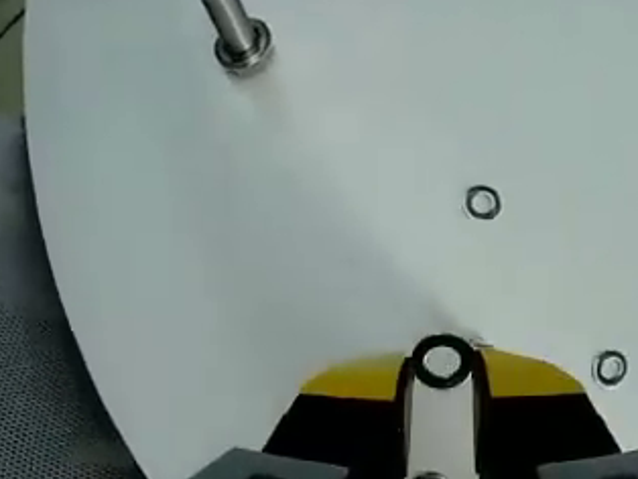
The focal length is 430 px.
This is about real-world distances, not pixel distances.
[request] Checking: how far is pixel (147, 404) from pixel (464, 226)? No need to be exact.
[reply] Approx. 21 centimeters.
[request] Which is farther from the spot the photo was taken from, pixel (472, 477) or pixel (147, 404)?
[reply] Pixel (147, 404).
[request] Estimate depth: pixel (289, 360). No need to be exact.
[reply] Approx. 21 centimeters.
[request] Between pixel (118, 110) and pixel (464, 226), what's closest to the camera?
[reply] Pixel (464, 226).
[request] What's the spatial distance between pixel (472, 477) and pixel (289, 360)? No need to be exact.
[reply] Approx. 11 centimeters.
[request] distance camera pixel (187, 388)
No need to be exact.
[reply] Approx. 22 centimeters.
